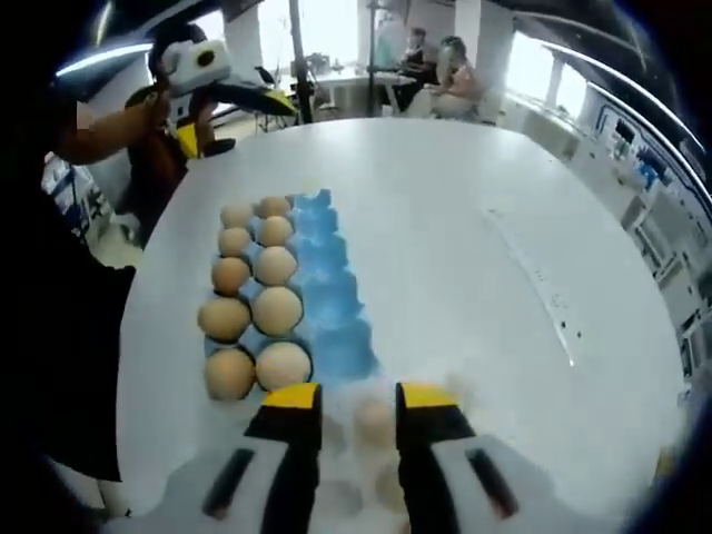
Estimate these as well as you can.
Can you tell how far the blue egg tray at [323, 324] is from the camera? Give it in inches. 7.2 in
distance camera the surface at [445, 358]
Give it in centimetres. 16.5 cm
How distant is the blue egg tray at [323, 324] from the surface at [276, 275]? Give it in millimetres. 57 mm
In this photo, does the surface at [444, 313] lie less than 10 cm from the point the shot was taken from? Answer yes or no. no
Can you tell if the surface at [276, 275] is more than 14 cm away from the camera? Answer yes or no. yes
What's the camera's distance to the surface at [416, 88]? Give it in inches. 61.0 in
